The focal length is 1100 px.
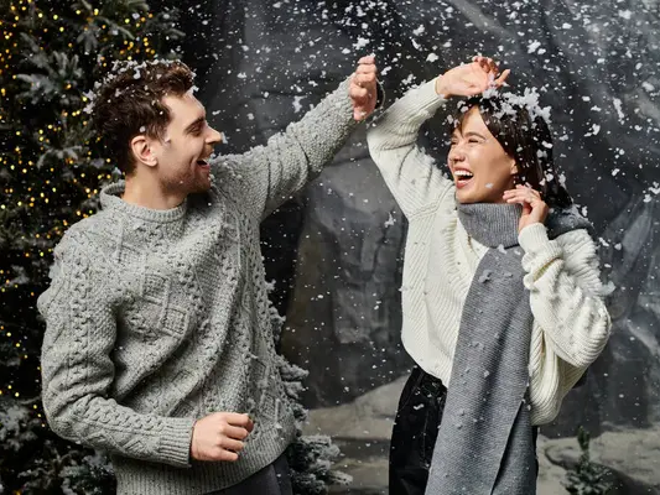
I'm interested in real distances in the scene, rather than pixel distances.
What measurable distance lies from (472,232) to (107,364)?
958 mm

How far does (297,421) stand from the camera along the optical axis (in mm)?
4422

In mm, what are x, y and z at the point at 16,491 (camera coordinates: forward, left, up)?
(4196, 1190, -929)

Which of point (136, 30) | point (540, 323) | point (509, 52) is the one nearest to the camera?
point (540, 323)

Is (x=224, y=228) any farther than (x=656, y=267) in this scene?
No

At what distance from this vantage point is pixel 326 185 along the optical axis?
556 centimetres

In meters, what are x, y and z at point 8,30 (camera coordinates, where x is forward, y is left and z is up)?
(3.96, 1.15, 0.78)

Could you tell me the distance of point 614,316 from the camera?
538 cm

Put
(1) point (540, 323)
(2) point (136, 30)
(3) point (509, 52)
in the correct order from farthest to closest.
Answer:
(3) point (509, 52) > (2) point (136, 30) > (1) point (540, 323)

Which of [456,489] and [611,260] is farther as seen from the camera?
[611,260]

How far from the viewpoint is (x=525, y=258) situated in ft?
8.50

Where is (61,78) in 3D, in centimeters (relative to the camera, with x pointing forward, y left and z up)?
(391, 95, 60)

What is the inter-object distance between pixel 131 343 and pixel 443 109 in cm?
303

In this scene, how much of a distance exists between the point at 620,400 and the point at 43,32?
3229 mm

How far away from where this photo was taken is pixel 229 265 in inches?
110

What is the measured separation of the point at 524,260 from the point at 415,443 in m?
0.74

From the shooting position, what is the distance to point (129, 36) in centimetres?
394

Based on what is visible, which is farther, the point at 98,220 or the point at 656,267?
the point at 656,267

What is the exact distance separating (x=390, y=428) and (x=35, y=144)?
8.18 feet

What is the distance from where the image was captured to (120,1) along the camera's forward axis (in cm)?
398

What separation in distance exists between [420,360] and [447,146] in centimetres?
252

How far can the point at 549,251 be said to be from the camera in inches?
101

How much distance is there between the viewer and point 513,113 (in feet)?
8.94
